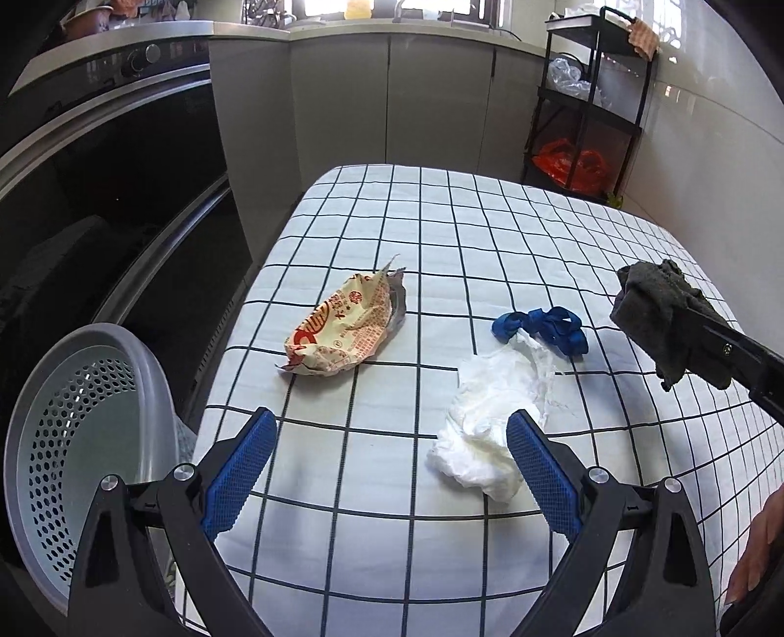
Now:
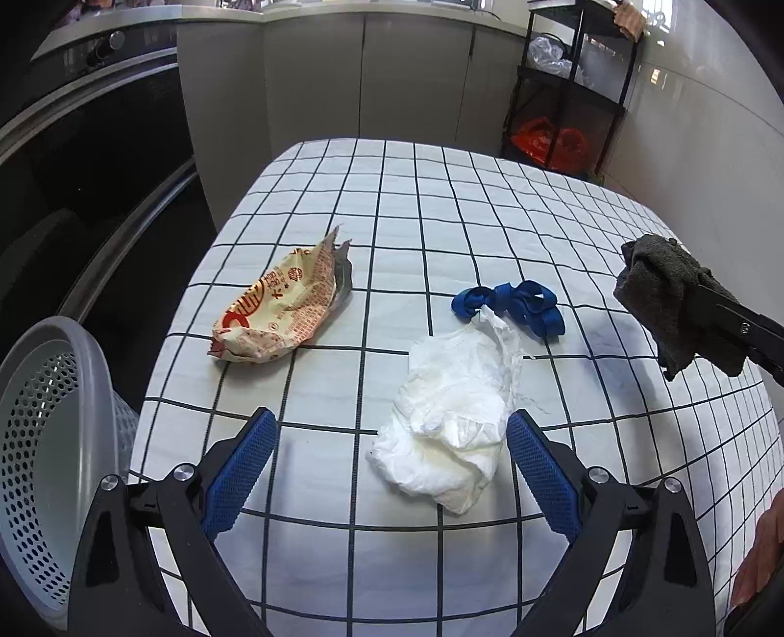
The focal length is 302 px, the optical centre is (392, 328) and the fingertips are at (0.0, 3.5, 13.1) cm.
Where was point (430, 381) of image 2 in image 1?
[477, 393]
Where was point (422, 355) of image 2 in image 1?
[469, 371]
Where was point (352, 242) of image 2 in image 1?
[405, 269]
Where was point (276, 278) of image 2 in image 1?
[339, 300]
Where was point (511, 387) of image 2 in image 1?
[546, 396]
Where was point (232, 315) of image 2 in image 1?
[302, 333]
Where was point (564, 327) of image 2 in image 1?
[587, 346]
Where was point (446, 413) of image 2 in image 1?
[492, 419]
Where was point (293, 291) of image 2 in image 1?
[354, 312]
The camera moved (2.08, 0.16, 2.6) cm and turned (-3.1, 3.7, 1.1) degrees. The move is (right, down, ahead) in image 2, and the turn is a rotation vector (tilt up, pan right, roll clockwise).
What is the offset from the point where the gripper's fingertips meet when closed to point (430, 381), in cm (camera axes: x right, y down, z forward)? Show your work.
Match in image 1: (477, 393)
Lens distortion: too large to triangulate
Depth by eye ≈ 14.2 cm
Right of the camera = (x − centre x) × depth ÷ focal length = (430 − 392) × 14.2 ÷ 302 = 1.8 cm
Down from the camera = (y − centre y) × depth ÷ focal length = (381 − 328) × 14.2 ÷ 302 = 2.5 cm
Offset = (right, down, depth) − fingertips = (1.8, 2.5, 14.2) − (0.0, 3.5, 13.1) = (1.8, -1.0, 1.1) cm
Between the fingers? maybe
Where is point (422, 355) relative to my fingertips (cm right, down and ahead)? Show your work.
Match in image 1: (469, 371)
Lens distortion: too large to triangulate
Depth by eye ≈ 16.0 cm
Right of the camera = (x − centre x) × depth ÷ focal length = (422 − 392) × 16.0 ÷ 302 = 1.6 cm
Down from the camera = (y − centre y) × depth ÷ focal length = (355 − 328) × 16.0 ÷ 302 = 1.4 cm
Offset = (right, down, depth) − fingertips = (1.6, 1.4, 16.0) − (0.0, 3.5, 13.1) = (1.6, -2.1, 2.9) cm
Between the fingers? no
